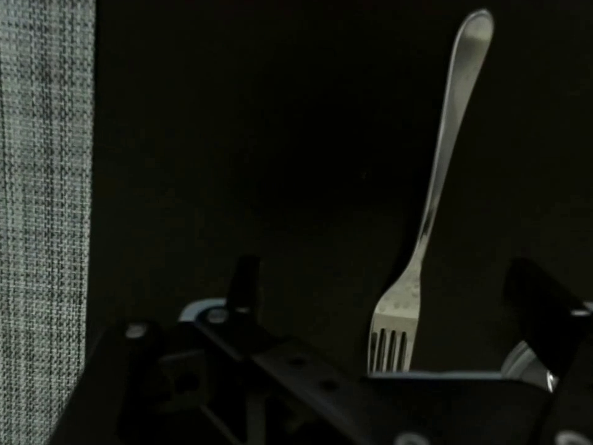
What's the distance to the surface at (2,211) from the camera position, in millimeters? 204 millimeters
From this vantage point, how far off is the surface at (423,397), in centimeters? 8.9 centimeters
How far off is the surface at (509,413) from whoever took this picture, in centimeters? 8.6 centimeters
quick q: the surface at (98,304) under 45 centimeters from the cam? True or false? true
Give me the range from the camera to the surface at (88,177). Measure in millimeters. 201 millimeters
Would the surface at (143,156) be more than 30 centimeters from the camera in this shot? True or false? false
